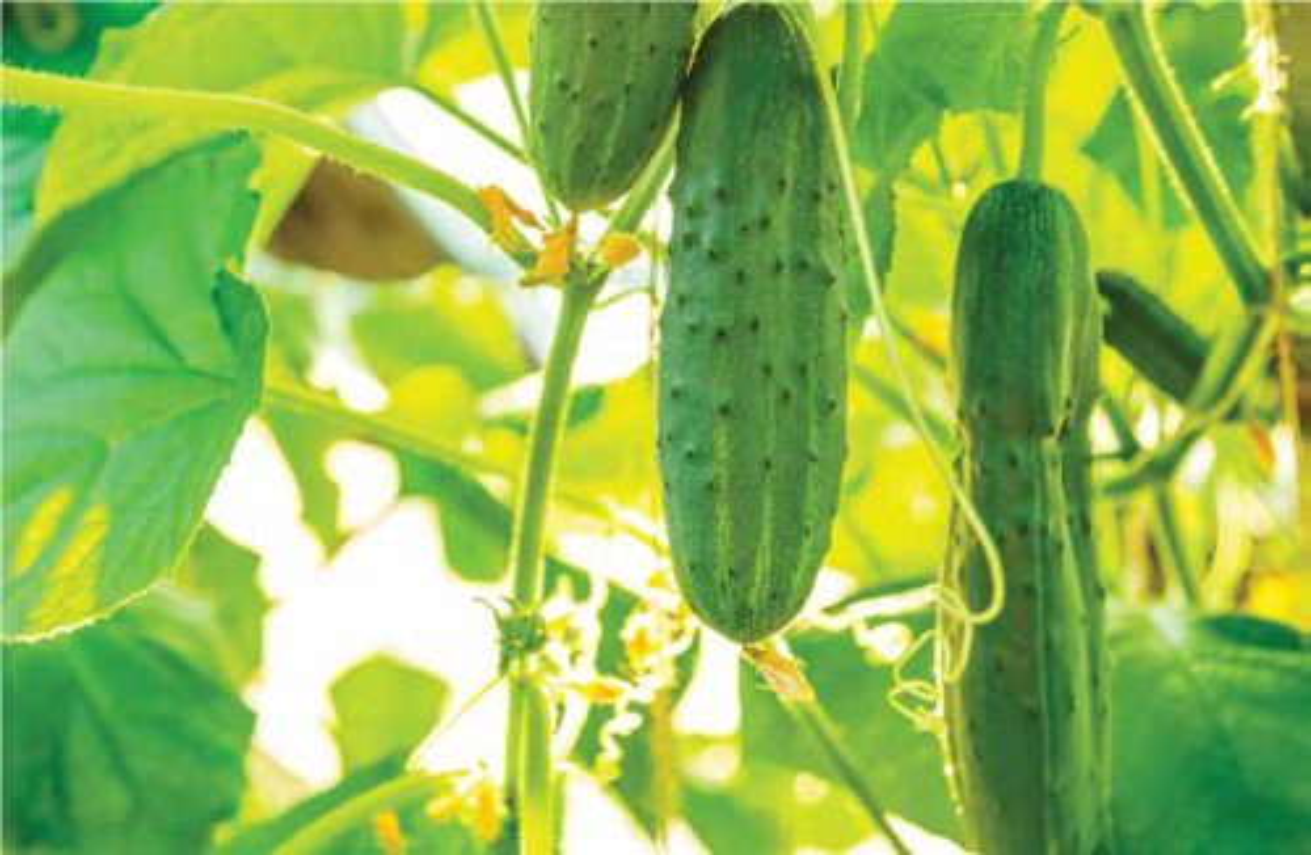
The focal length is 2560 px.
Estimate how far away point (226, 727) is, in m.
0.673
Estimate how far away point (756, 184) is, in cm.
48.0
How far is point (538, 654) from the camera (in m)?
0.523
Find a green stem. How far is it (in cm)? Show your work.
Position in the image: (546, 444)
Edge pixels: (520, 604), (575, 281)
Span in pixels = √((575 - 520)² + (604 - 281)²) = 328 px
Actual span ≈ 6.7 cm
Distance = focal length × actual span / span in pixels = 2560 × 6.7 / 328 = 52.3 cm
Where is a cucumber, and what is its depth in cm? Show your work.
Position in the image: (1152, 337)
Edge pixels: (1099, 271), (1194, 386)
Span in pixels = √((1194 - 1099)² + (386 - 271)²) = 149 px
Actual span ≈ 3.3 cm
Distance = focal length × actual span / span in pixels = 2560 × 3.3 / 149 = 56.7 cm
